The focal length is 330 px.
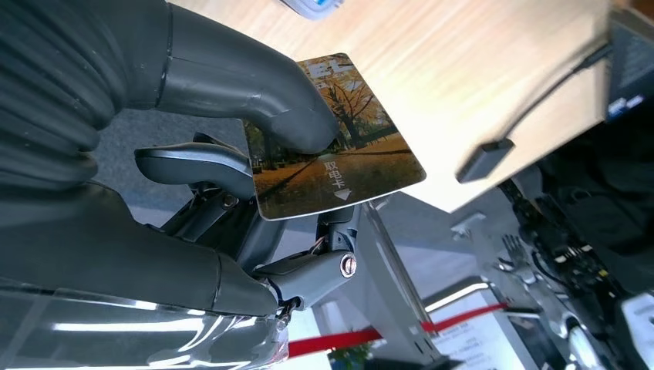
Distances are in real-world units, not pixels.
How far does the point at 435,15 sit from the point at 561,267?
6.543 feet

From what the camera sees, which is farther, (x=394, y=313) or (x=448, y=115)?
(x=394, y=313)

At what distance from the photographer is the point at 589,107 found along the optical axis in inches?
17.93

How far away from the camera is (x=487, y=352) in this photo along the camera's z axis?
5399 mm

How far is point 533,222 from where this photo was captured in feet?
6.231

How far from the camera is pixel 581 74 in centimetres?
37.6

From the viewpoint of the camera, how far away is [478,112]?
1.207ft

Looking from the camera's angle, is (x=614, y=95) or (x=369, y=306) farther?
(x=369, y=306)

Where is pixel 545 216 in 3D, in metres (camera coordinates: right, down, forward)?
(1.264, 0.160, 1.897)

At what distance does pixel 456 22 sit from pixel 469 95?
10.0cm

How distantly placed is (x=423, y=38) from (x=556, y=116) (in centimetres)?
30.2

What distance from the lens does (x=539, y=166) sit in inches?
30.66

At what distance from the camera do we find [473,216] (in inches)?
133.07

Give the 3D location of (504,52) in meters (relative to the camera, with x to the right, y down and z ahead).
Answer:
(0.162, -0.124, 0.299)

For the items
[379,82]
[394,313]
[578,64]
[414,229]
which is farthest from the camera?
[414,229]

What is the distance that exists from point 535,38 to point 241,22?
0.860ft

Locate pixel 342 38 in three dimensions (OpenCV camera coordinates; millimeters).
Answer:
(12, -105, 230)

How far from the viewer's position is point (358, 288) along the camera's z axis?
138.2 cm

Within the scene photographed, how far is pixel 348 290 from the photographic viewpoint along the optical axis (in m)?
1.409

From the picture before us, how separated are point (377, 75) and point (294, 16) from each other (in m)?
0.089

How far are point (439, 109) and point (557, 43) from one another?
0.124 meters

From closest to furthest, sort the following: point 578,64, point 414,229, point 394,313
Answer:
point 578,64
point 394,313
point 414,229

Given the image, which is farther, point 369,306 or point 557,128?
point 369,306
